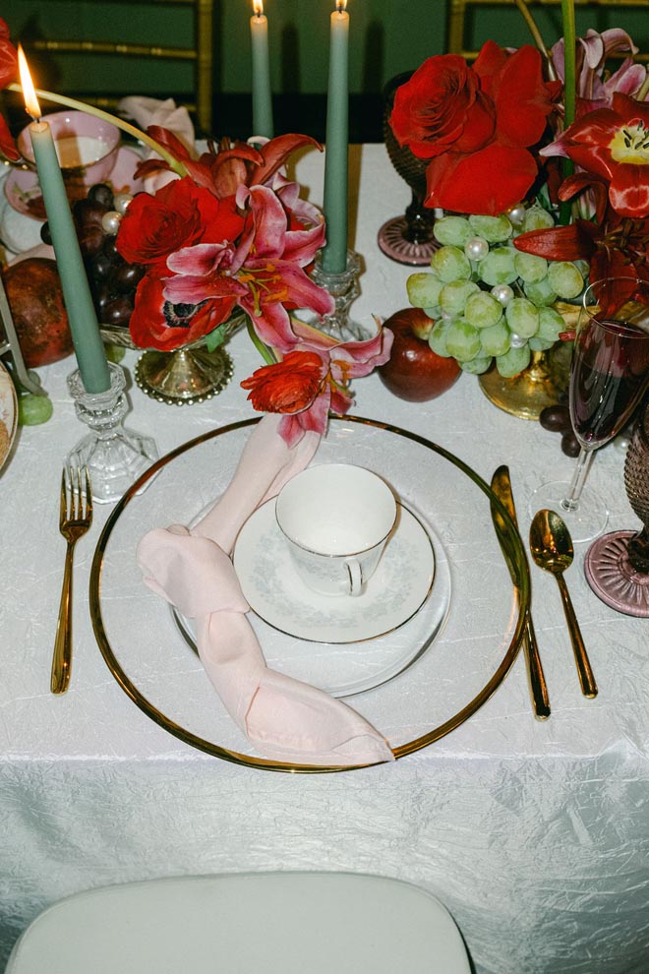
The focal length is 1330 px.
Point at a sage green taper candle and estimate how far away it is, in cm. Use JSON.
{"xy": [65, 246], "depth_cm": 97.2}
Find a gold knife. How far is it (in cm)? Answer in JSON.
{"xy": [529, 628], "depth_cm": 101.8}
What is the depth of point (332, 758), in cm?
91.9
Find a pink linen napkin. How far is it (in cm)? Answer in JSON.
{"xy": [231, 633], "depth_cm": 97.6}
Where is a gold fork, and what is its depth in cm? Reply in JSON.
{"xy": [72, 535], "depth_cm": 107.7}
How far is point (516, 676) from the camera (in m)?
1.00
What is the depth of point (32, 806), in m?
0.99
